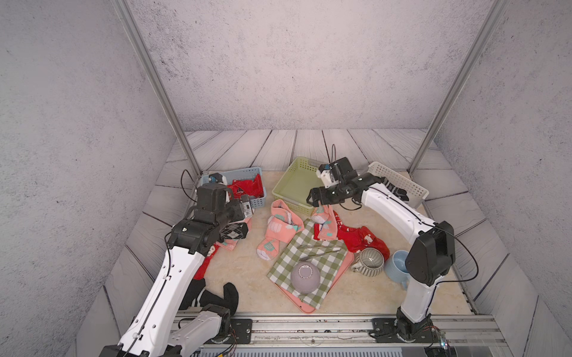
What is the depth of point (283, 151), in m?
1.17
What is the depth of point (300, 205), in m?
1.00
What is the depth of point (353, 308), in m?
0.80
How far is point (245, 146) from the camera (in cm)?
115.1
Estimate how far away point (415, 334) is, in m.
0.68
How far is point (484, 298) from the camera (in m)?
0.81
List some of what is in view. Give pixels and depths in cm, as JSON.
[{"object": "grey upturned bowl", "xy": [305, 277], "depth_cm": 79.8}, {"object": "pink tray", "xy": [348, 262], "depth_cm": 89.5}, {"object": "front aluminium rail", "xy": [478, 332], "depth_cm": 75.2}, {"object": "striped ceramic mug", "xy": [369, 261], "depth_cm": 90.0}, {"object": "red sock", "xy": [354, 241], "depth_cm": 91.6}, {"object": "green checkered cloth", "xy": [328, 255], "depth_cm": 91.4}]
